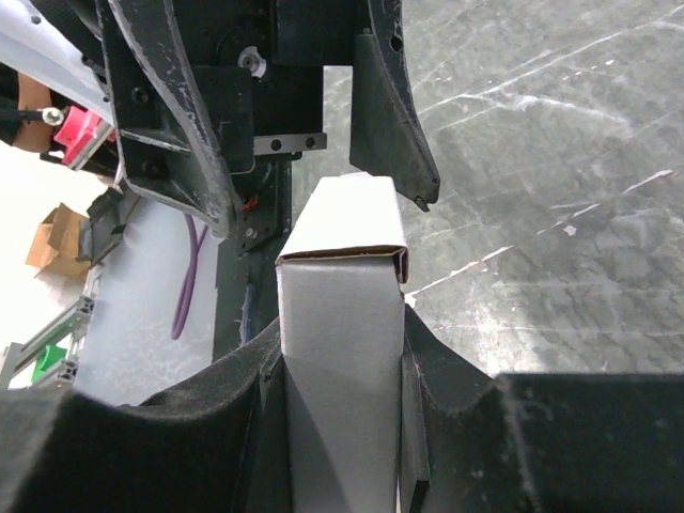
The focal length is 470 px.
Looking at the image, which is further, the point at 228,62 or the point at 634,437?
the point at 228,62

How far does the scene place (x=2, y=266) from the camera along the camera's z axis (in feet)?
8.316

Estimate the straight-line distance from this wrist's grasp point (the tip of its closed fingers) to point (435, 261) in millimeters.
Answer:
209

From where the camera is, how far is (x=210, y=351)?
0.510 m

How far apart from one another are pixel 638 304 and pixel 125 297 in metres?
0.716

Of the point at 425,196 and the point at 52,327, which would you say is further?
the point at 52,327

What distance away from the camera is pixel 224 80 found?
0.213 m

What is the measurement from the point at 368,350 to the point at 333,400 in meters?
0.014

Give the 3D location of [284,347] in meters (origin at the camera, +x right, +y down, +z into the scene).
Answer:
(-0.012, 0.019, 0.097)

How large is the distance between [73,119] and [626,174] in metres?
1.460

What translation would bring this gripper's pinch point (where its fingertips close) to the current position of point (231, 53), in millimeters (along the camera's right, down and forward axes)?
(-56, -113, 71)

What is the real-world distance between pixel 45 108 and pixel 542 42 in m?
1.422

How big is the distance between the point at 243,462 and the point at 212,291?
500 mm

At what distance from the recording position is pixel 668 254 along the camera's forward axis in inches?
9.34

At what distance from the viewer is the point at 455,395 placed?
72mm

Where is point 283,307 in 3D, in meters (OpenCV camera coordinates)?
(-0.011, 0.010, 0.093)

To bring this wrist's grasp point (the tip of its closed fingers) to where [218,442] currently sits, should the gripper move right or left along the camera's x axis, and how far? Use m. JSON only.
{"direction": "left", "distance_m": 0.021}

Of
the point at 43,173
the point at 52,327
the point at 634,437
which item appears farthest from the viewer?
the point at 43,173

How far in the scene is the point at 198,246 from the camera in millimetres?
631

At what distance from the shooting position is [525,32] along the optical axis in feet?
1.231

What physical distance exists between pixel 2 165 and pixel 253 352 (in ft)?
11.093

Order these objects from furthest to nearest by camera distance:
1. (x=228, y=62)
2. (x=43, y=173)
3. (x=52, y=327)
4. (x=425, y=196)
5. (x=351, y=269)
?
(x=43, y=173) > (x=52, y=327) > (x=228, y=62) > (x=425, y=196) > (x=351, y=269)

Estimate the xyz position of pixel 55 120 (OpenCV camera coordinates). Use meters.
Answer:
(-0.813, -0.387, 1.356)

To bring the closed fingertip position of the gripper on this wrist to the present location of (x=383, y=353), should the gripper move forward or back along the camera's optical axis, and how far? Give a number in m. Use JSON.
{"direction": "back", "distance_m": 0.054}

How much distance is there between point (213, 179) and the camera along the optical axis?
0.162 metres

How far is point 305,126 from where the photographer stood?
0.255 meters

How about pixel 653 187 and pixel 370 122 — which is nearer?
pixel 370 122
